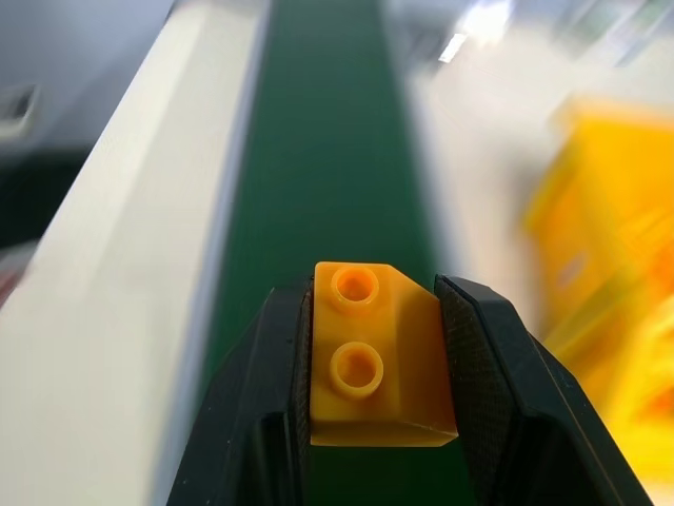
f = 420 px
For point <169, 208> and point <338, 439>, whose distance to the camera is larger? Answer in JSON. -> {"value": "point <169, 208>"}
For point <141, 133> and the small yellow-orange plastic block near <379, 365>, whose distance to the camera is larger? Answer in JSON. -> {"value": "point <141, 133>"}
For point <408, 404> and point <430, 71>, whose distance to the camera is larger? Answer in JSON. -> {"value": "point <430, 71>"}
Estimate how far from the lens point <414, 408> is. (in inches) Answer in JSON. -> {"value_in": 3.2}
